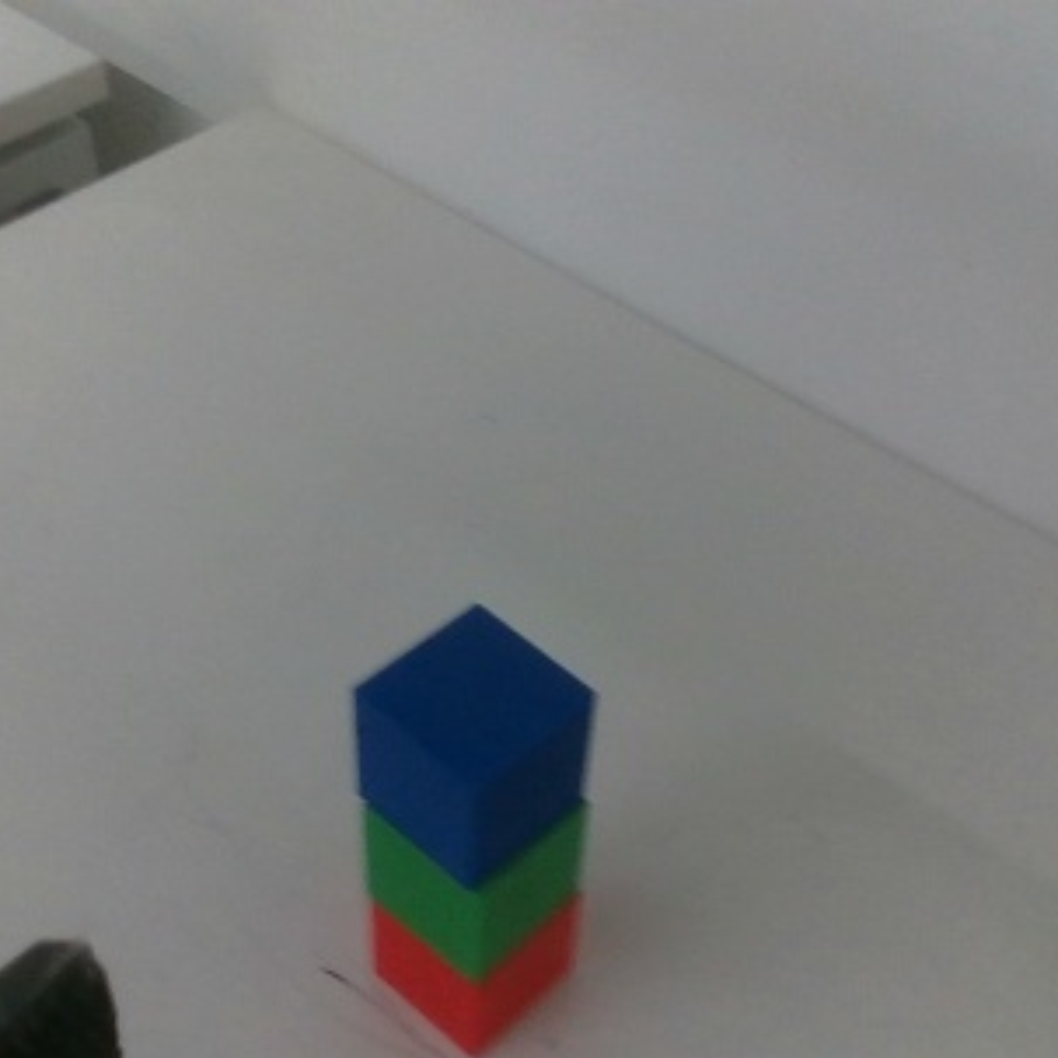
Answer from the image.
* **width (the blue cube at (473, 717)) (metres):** 0.07
